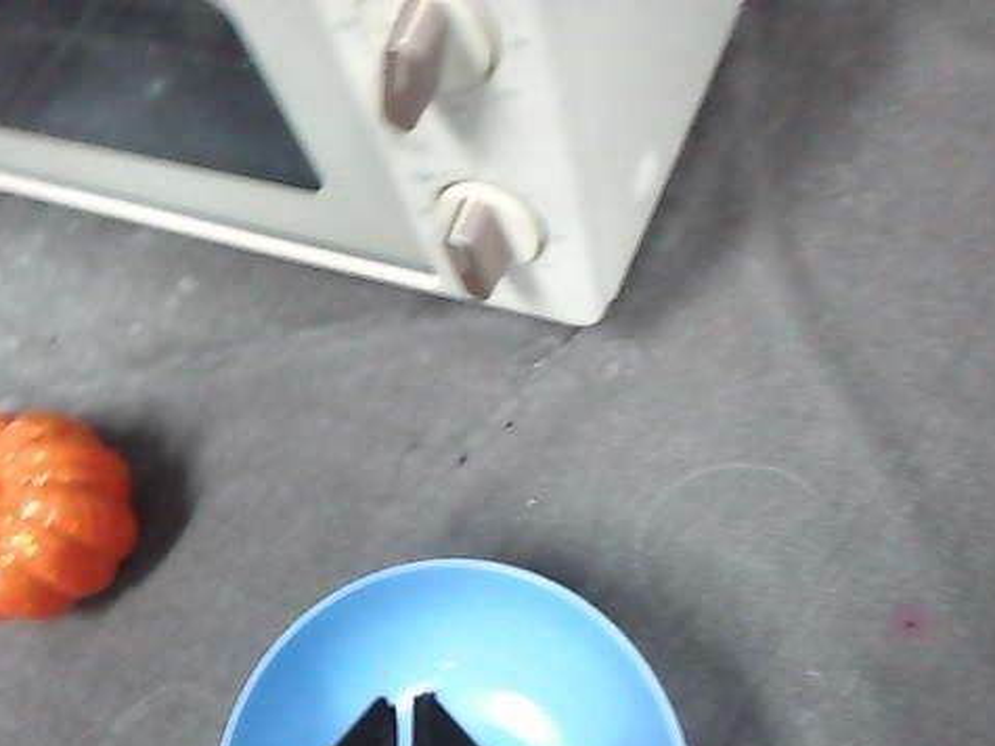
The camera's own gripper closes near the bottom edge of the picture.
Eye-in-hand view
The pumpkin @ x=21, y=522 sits twenty-six centimetres from the gripper's fingertips.
